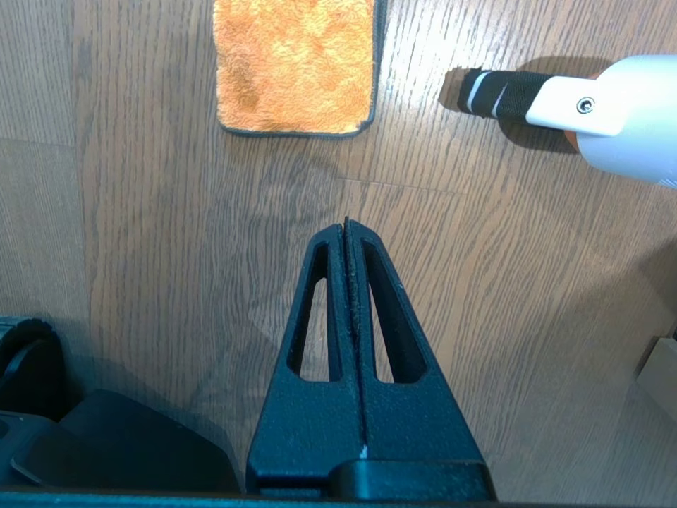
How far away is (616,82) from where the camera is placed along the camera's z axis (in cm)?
28.8

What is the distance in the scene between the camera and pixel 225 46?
1.248 ft

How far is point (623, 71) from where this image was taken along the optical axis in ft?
0.96

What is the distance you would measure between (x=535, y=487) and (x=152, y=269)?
0.54 m

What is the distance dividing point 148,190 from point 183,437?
0.29 meters

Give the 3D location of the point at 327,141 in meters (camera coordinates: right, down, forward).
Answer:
(-0.012, -0.105, 0.419)

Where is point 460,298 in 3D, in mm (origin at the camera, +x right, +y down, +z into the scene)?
(126, 46, 485)

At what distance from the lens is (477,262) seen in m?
0.47

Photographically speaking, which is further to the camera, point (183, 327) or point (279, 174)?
point (183, 327)

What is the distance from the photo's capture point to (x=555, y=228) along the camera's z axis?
46.0 centimetres

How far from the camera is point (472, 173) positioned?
43.6cm

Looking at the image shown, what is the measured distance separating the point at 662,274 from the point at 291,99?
0.41m

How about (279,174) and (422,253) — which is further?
(422,253)

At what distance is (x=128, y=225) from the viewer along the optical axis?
0.44 m

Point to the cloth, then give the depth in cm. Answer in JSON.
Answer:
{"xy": [296, 65], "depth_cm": 38.7}

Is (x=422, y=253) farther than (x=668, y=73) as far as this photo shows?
Yes

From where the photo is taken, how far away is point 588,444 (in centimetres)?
56.6

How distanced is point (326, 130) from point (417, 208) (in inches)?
4.61
